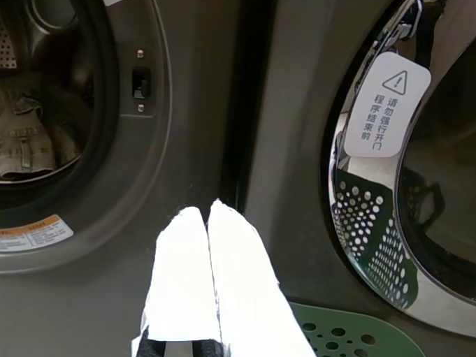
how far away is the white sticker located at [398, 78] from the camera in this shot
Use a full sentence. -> By my estimate, the white sticker located at [398, 78] is 38.8 cm from the camera.
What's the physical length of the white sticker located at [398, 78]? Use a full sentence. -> Based on the photo, the length of the white sticker located at [398, 78] is estimated at 9.4 cm.
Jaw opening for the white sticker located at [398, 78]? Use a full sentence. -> The width of the white sticker located at [398, 78] is 5.3 cm.
